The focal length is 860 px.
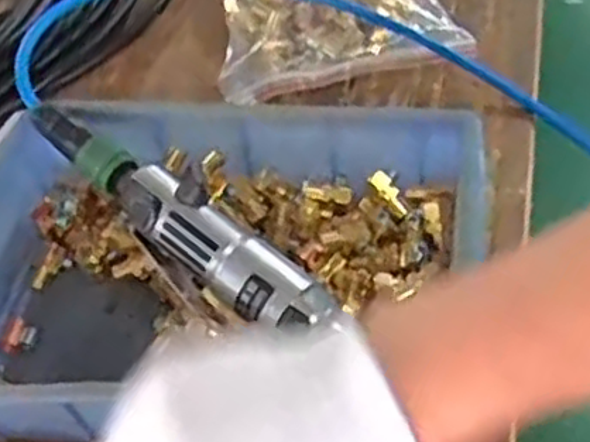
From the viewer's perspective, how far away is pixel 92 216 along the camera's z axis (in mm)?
564

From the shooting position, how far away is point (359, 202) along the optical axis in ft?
1.791

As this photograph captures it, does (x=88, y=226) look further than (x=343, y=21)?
No

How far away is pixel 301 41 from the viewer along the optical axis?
686 millimetres

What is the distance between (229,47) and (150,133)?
160 millimetres

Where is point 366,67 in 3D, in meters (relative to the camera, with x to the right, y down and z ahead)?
(0.055, -0.118, 0.661)

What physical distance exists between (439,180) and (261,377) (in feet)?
0.835

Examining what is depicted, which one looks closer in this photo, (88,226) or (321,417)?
(321,417)

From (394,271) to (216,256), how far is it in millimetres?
108

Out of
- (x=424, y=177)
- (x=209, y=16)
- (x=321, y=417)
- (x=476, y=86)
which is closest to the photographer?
(x=321, y=417)

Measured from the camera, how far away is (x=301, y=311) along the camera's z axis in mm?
448

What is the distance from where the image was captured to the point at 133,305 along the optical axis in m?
0.533

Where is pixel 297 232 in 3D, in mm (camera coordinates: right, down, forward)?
(2, 7, 528)

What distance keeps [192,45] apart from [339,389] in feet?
1.523

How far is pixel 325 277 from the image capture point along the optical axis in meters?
0.520

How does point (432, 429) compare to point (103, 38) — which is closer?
point (432, 429)

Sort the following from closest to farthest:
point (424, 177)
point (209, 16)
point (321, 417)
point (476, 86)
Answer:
1. point (321, 417)
2. point (424, 177)
3. point (476, 86)
4. point (209, 16)

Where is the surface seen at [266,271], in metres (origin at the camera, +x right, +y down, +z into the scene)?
(-0.015, 0.027, 0.464)

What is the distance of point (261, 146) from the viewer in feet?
1.798

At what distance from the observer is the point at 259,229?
53.5 cm

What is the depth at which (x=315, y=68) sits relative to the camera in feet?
2.165

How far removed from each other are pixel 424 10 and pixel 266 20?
126 mm

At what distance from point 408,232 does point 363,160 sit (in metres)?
0.055
